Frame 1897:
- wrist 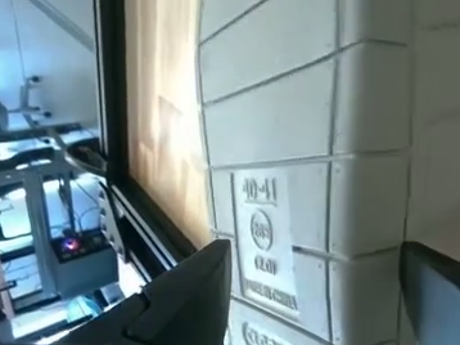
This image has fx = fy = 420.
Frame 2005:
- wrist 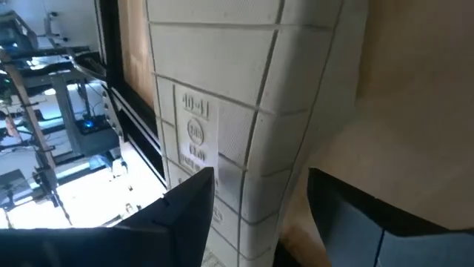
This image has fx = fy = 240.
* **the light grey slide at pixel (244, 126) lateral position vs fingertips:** left by 0.008 metres
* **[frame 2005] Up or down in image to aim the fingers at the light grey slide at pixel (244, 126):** up
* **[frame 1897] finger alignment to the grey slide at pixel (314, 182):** left by 0.001 metres and up by 0.021 metres
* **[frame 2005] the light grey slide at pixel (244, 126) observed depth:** 0.091 metres
